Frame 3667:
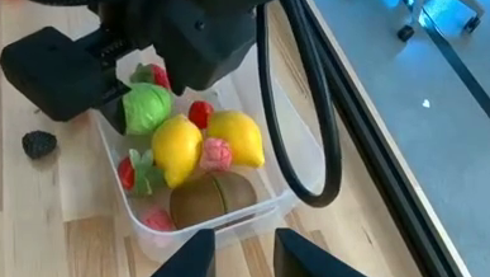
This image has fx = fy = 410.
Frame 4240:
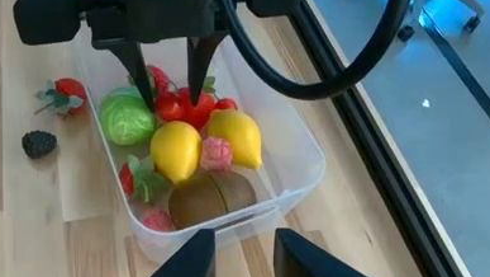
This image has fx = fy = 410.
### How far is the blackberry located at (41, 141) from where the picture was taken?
~32.5 cm

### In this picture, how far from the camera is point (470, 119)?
~172.4 cm

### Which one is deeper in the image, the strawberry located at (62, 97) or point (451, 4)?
point (451, 4)

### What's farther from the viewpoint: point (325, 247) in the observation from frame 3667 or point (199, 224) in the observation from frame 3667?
point (325, 247) in the observation from frame 3667

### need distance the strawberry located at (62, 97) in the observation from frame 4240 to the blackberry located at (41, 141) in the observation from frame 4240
~4.4 cm

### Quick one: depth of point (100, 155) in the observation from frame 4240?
~34.6 cm

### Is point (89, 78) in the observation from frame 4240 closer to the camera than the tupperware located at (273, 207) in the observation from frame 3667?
no

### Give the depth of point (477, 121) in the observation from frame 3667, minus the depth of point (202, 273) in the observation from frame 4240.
165.7 cm

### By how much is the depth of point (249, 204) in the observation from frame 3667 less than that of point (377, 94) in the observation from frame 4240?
140.4 cm

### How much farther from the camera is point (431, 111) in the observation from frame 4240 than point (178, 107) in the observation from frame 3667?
132.1 cm

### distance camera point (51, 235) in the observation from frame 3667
~29.7 cm

